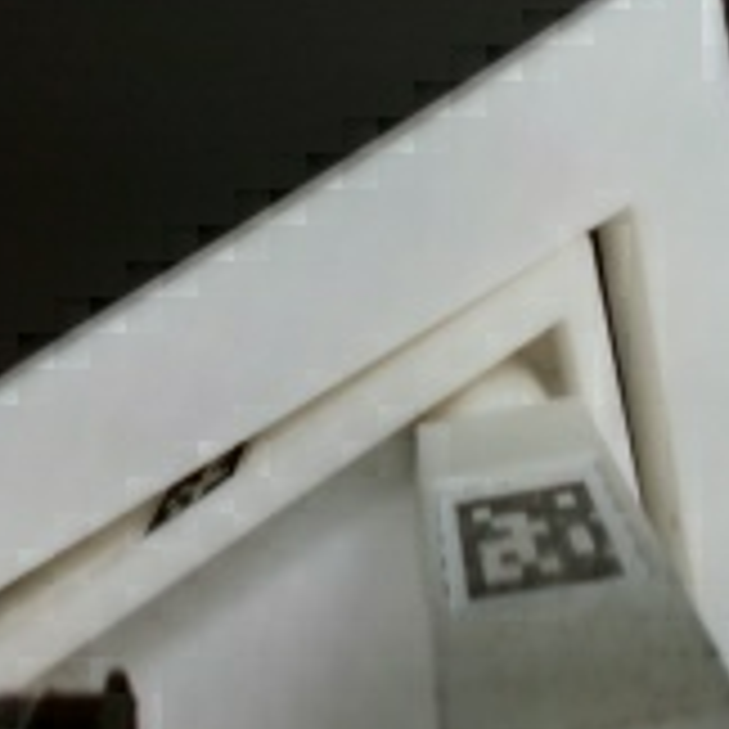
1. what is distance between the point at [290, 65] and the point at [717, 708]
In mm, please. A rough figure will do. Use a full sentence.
Between the point at [290, 65] and the point at [717, 708], the distance is 108 mm.
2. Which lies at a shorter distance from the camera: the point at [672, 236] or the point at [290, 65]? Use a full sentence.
Checking the point at [672, 236] against the point at [290, 65], the one with less depth is the point at [672, 236].
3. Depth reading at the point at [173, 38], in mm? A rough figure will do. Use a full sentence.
In camera coordinates, the point at [173, 38] has a depth of 152 mm.
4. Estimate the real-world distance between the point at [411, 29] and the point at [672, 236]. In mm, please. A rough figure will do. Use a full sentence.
From the point at [411, 29] to the point at [672, 236] it is 58 mm.
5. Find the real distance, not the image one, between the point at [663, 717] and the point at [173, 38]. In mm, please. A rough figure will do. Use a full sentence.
The actual distance between the point at [663, 717] and the point at [173, 38] is close to 121 mm.
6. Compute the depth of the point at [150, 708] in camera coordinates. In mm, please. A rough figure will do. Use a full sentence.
The range from the camera to the point at [150, 708] is 168 mm.
